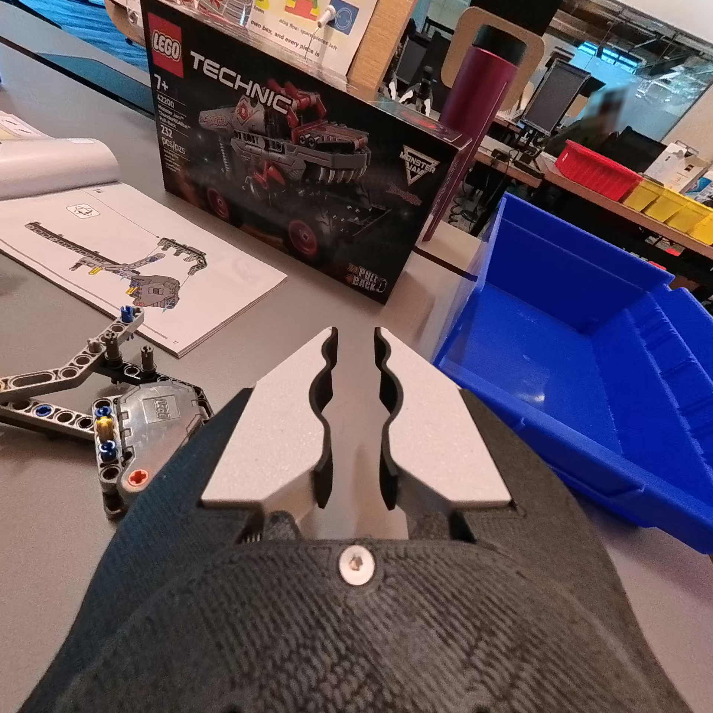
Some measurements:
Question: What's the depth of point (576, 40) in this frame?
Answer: I'd say 4550 mm.

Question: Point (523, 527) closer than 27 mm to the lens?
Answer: No

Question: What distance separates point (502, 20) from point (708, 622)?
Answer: roughly 1646 mm

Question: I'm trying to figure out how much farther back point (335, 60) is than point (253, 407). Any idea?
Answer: Around 222 mm, I think.

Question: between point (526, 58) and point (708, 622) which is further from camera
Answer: That's point (526, 58).

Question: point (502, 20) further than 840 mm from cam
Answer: Yes

